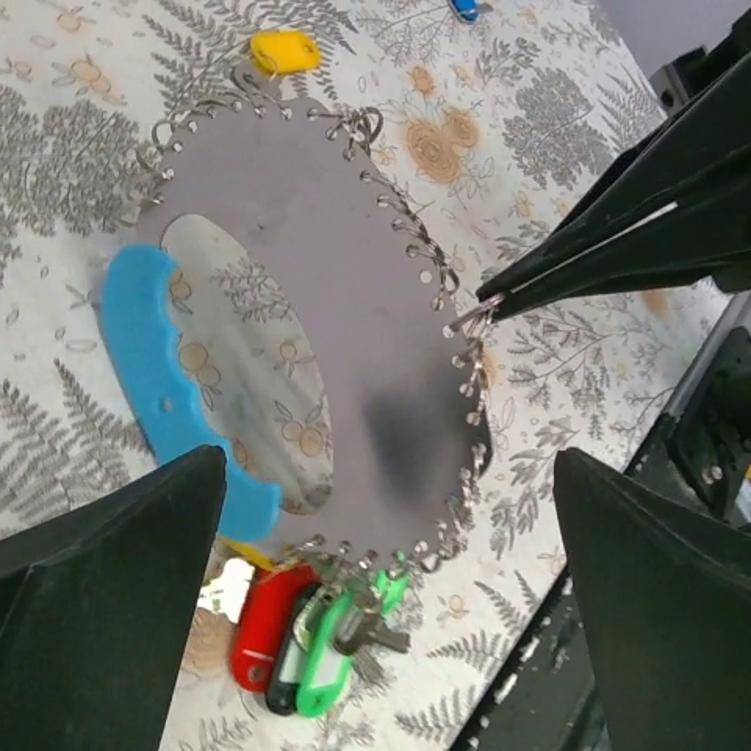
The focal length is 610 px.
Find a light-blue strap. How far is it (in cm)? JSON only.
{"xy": [141, 337], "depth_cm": 21.9}
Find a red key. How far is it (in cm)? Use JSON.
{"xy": [263, 621], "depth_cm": 22.0}
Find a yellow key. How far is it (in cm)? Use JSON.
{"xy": [280, 53], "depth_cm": 31.5}
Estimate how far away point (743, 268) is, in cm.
18.8
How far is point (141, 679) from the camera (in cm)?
10.3
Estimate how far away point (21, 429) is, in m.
0.201
